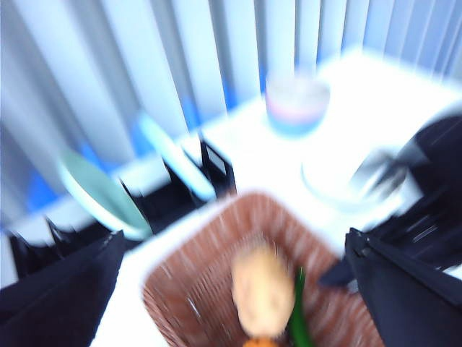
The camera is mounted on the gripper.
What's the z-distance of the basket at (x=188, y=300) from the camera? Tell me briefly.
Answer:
Looks like 46.1cm.
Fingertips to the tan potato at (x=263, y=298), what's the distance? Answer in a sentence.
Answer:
The fingertips are 25.4cm from the tan potato at (x=263, y=298).
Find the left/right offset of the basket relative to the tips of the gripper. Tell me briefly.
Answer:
From here, 6.7cm left.
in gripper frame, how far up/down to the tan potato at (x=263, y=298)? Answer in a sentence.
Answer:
In gripper coordinates, the vertical correction needed to align with the tan potato at (x=263, y=298) is 18.2cm down.
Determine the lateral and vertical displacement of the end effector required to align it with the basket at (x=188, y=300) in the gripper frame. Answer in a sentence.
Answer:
To line the gripper up with the basket at (x=188, y=300) in its own frame, it should move 6.7cm left and 25.5cm down.
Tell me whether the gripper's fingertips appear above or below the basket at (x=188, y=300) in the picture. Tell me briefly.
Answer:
In the picture, the gripper's fingertips are above the basket at (x=188, y=300).
